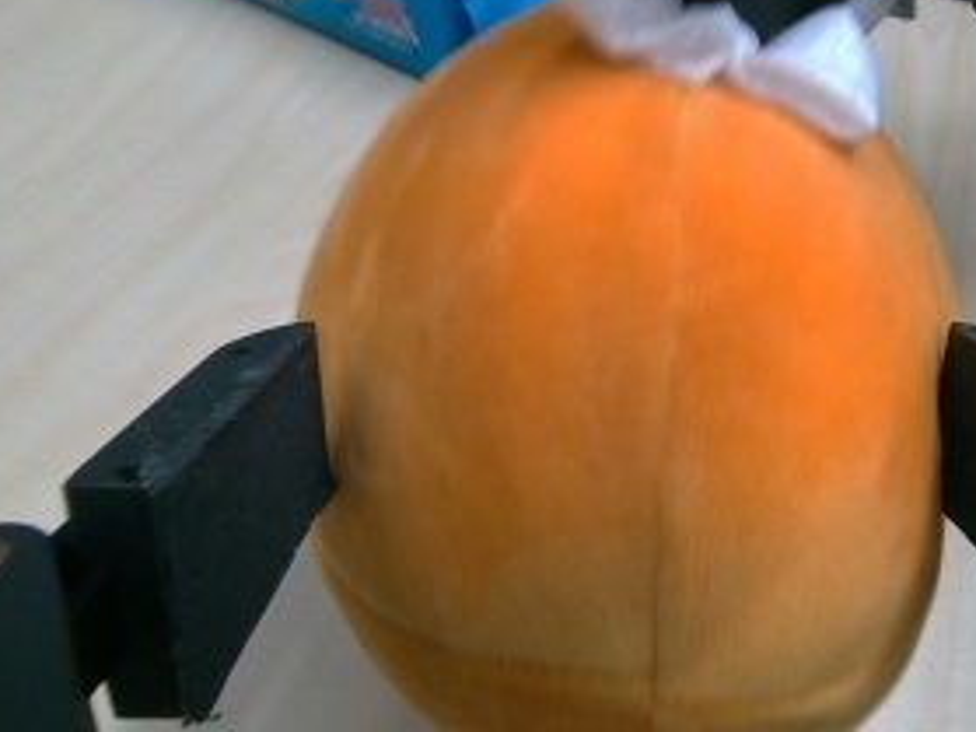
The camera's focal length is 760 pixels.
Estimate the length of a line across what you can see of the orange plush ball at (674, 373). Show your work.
Actual size ≈ 7.2 cm
Opposite edges: (321, 364), (937, 381)
Apparent size = √((937 − 321)² + (381 − 364)²) = 616 px
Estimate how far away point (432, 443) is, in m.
0.08
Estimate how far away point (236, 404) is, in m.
0.07
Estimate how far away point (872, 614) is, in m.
0.08
